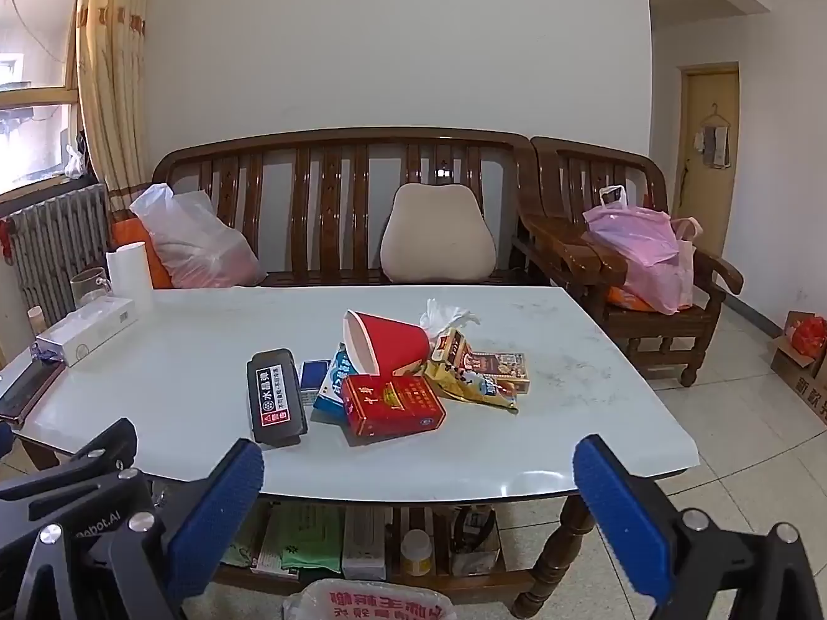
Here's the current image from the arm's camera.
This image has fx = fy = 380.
From the camera's point of view, which is nearer: the yellow snack wrapper or the plastic bag near (x=204, y=253)?
=> In the comparison between the yellow snack wrapper and the plastic bag near (x=204, y=253), the closer to the camera is the yellow snack wrapper.
What's the length of the vector from the black case near (x=273, y=385) to the red paper cup near (x=380, y=346)? No need to be exact.
=> The actual distance between the black case near (x=273, y=385) and the red paper cup near (x=380, y=346) is close to 12 cm.
The red box near (x=380, y=405) to the plastic bag near (x=204, y=253), how far? No need to be exact.
=> The real-world distance between the red box near (x=380, y=405) and the plastic bag near (x=204, y=253) is approximately 101 cm.
Estimate the physical length of the red box near (x=380, y=405) from the picture. No need to be exact.
=> The length of the red box near (x=380, y=405) is about 9 cm.
How far away from the viewer does the red paper cup sit? No need to be exact.
=> The z-distance from the camera to the red paper cup is 39 cm.
